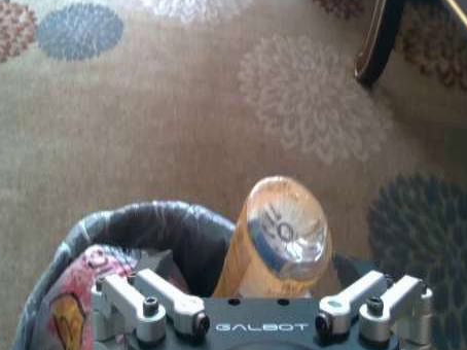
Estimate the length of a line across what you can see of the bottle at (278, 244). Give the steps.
Actual size ~ 5.9 cm
Opposite edges: (235, 231), (328, 261)
Size in the image = sqrt((328 - 235)**2 + (261 - 231)**2) = 98 px
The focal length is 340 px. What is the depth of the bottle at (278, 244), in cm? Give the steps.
Distance = focal length * actual size / size in the image = 340 * 5.9 / 98 = 20.5 cm
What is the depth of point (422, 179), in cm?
80.6
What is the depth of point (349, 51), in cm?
110.3
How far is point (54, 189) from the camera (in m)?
0.668
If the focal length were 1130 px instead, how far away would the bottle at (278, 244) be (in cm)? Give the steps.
Distance = focal length * actual size / size in the image = 1130 * 5.9 / 98 = 68.0 cm
